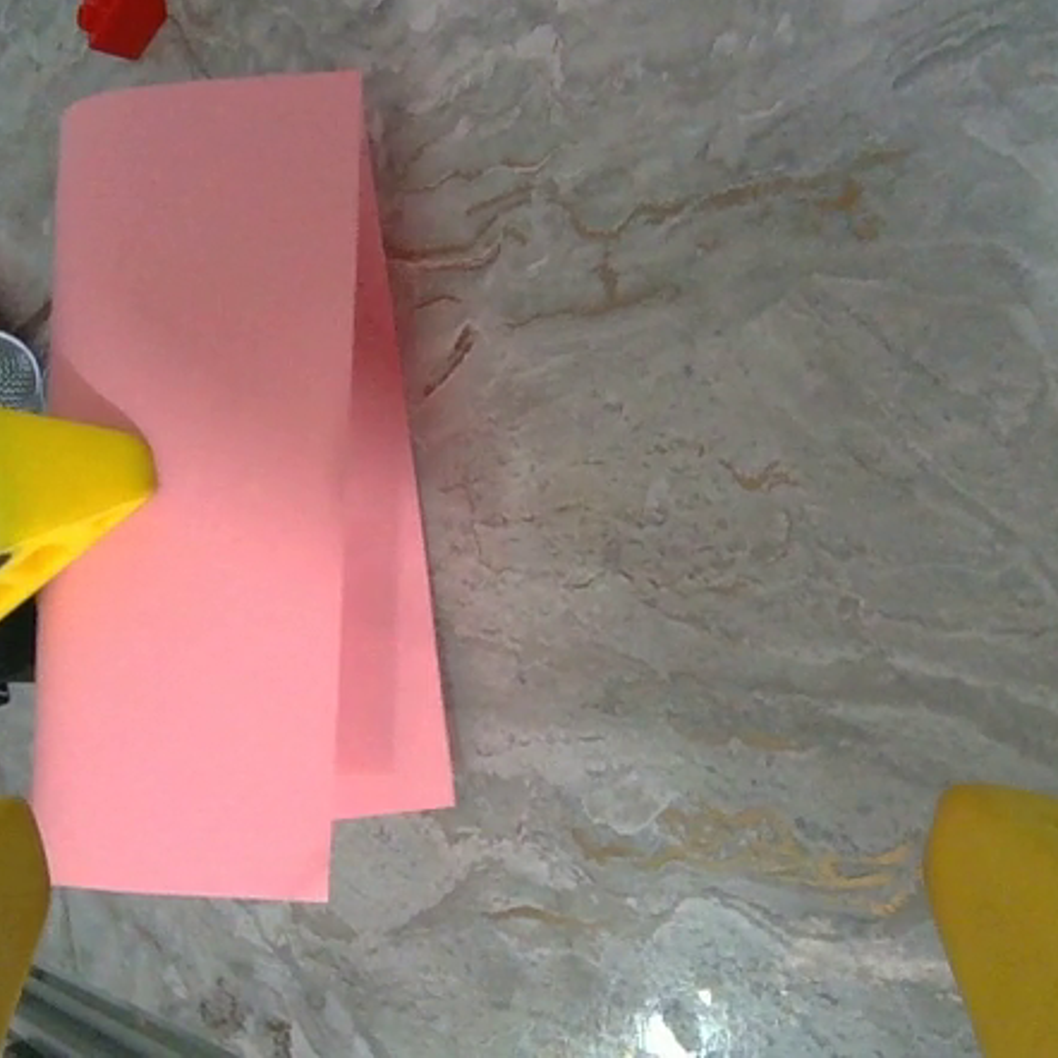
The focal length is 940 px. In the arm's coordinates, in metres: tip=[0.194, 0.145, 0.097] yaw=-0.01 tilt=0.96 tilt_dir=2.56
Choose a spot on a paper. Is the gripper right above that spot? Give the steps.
Paper: pixel (242, 685)
Where the gripper would land: (899, 704)
Offset right in the image ~ -0.122 m
Offset up in the image ~ -0.005 m, after correcting for the viewing angle (in raw pixels, the point is above the landing spot)
Image right, in the arm's axes = (cos(yaw), sin(yaw)) = (cos(-0.01), sin(-0.01)) = (1.000, -0.010)
Image up, in the arm's axes = (-sin(yaw), cos(yaw)) = (0.010, 1.000)
Move = offset right * image right + offset up * image up = -0.122 * (1.000, -0.010) + (-0.005) * (0.010, 1.000) = (-0.122, -0.004) m
Target = tip + move = (0.194, 0.145) + (-0.122, -0.004) = (0.072, 0.141) m
Distance to move = sqrt((-0.122)**2 + (-0.004)**2) = 0.122 m
Lined up (within 0.02 m)? 0.122 >= 0.02, so no
